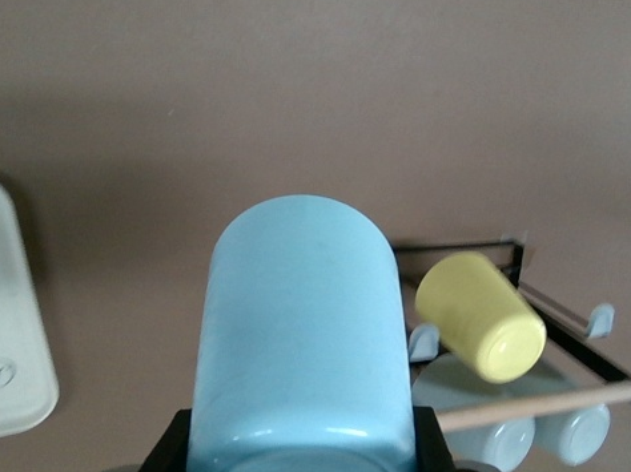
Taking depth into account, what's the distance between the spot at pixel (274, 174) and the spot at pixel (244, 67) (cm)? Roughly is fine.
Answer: 9 cm
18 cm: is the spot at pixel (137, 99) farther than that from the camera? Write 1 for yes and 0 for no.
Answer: 1
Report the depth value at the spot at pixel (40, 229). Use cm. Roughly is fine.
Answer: 40 cm
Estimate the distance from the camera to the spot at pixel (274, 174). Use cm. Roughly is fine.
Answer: 44 cm
